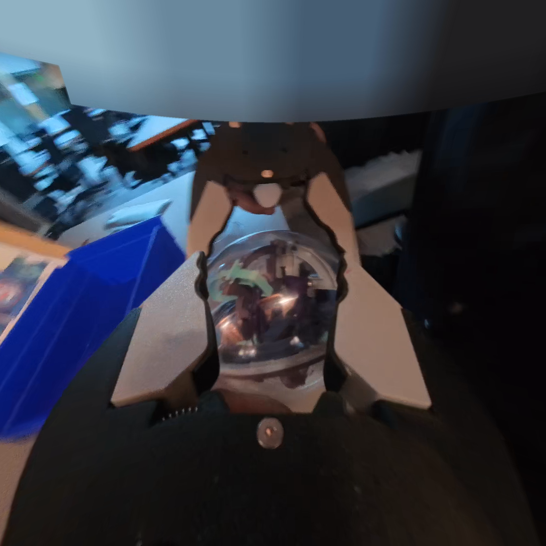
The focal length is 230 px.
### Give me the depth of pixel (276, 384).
Its depth is about 6.7 inches.

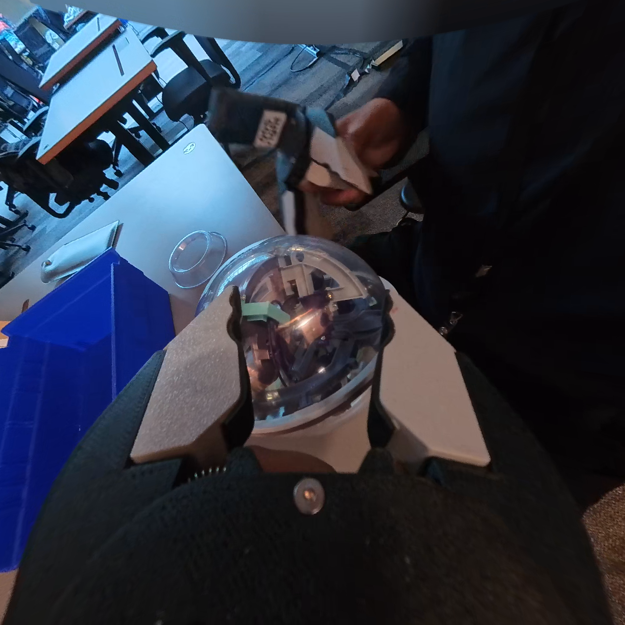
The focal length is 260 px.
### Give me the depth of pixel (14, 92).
Its depth is about 178.8 inches.

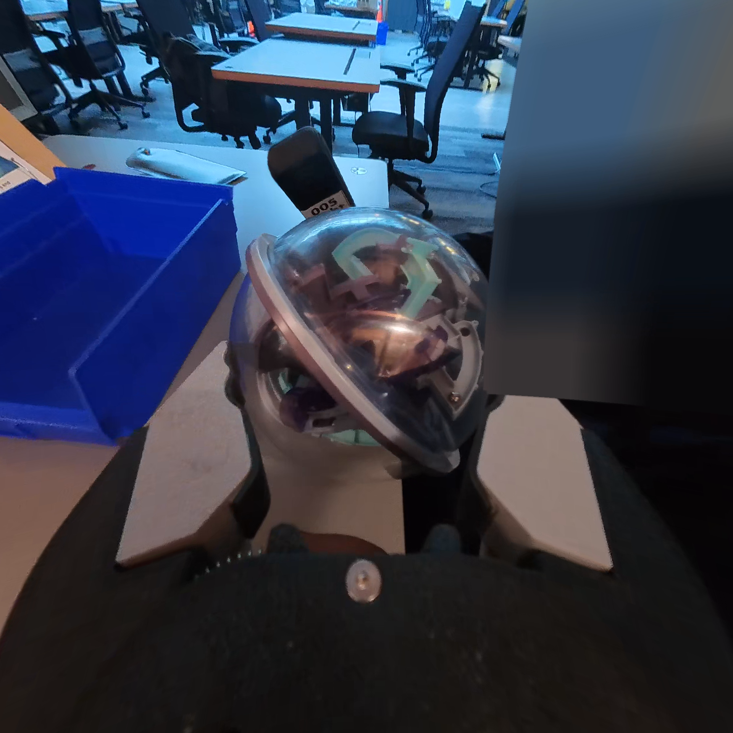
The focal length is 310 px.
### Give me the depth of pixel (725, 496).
Its depth is about 7.1 inches.

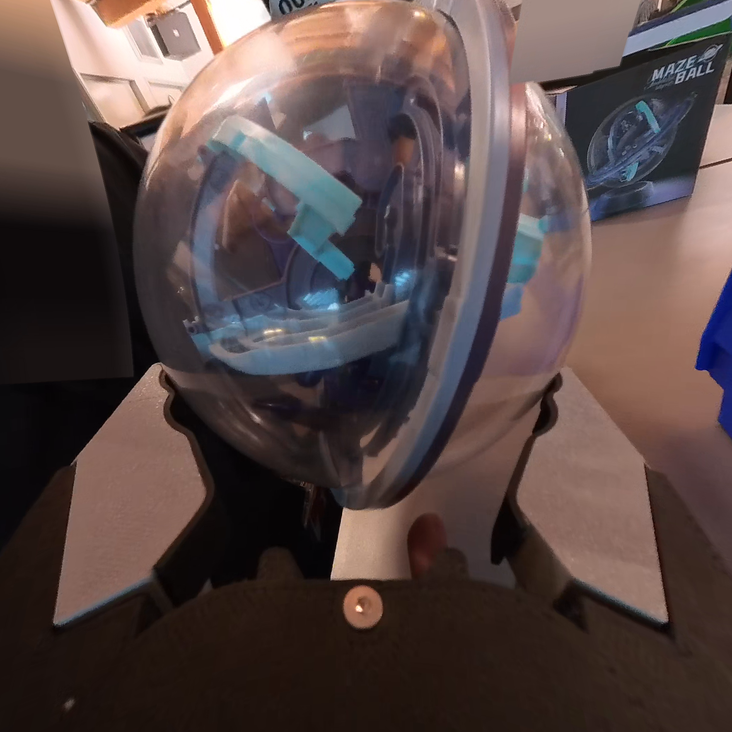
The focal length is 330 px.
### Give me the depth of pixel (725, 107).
Its depth is about 29.7 inches.

